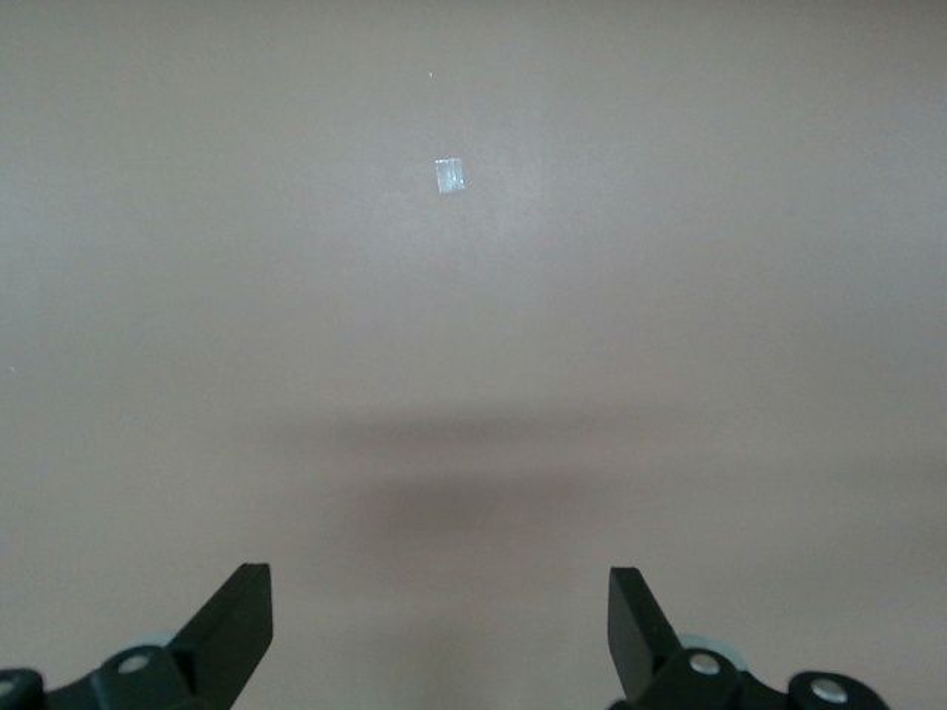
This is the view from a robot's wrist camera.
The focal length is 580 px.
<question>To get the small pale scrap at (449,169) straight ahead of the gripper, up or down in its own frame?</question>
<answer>up</answer>
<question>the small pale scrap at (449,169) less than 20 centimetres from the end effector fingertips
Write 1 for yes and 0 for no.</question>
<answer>0</answer>
